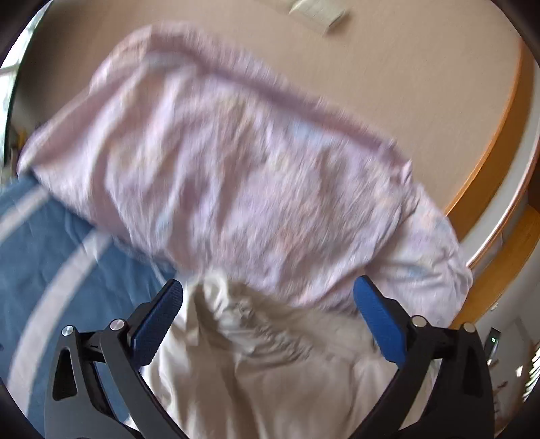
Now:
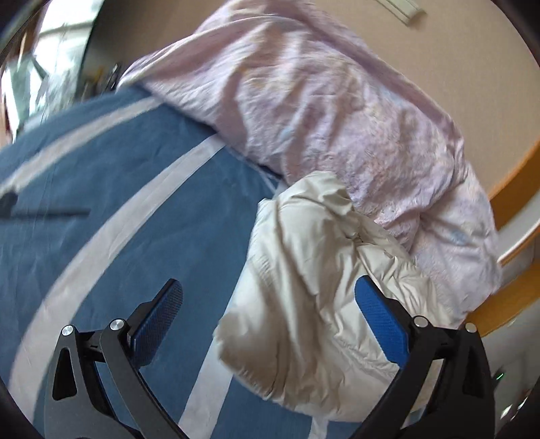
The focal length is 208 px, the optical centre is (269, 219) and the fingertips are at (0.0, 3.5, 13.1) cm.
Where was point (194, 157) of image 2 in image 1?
[74, 268]
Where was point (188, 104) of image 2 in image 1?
[67, 197]
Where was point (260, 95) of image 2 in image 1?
[128, 177]
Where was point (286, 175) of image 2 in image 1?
[179, 267]
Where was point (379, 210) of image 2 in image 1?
[305, 285]
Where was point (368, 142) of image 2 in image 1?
[273, 209]
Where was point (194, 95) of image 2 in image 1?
[69, 186]
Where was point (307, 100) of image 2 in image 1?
[184, 171]
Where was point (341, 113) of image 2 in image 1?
[230, 178]
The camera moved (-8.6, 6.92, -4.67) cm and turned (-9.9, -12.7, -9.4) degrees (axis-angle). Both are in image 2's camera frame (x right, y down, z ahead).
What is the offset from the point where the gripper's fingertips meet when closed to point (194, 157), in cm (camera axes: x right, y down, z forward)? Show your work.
In image 1: (74, 268)
Lens distortion: too large to triangulate
Depth ≈ 24.8 cm
Right of the camera ≈ -9.7 cm
Down from the camera ≈ -7.9 cm
From the fingertips = (right, down, depth) - fingertips = (-9.7, -7.9, 24.8) - (0.0, 3.5, 13.1) = (-9.7, -11.4, 11.7) cm
Between the fingers? no
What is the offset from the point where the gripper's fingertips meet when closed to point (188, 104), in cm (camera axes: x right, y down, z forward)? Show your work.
In image 1: (67, 197)
Lens distortion: too large to triangulate
Depth ≈ 25.4 cm
Right of the camera ≈ -11.8 cm
Down from the camera ≈ -16.8 cm
From the fingertips = (right, down, depth) - fingertips = (-11.8, -16.8, 25.4) - (0.0, 3.5, 13.1) = (-11.8, -20.3, 12.3) cm
Between the fingers? no
